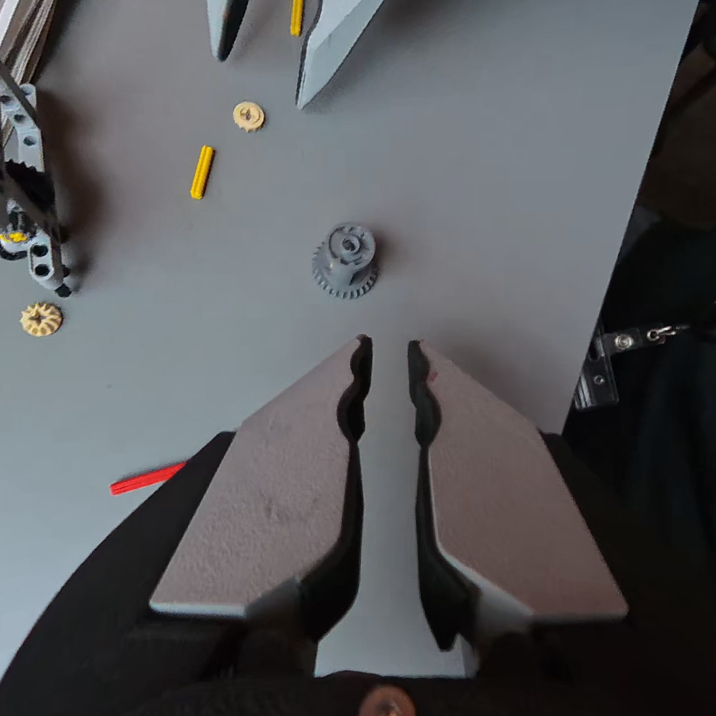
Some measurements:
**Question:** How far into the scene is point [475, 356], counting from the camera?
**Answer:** 214 mm

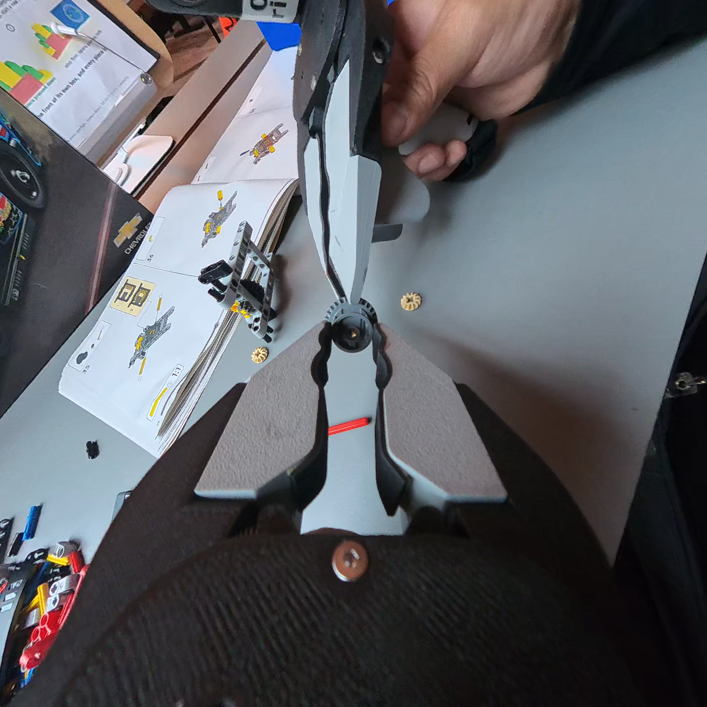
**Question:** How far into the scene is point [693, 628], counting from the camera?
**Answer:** 162 mm

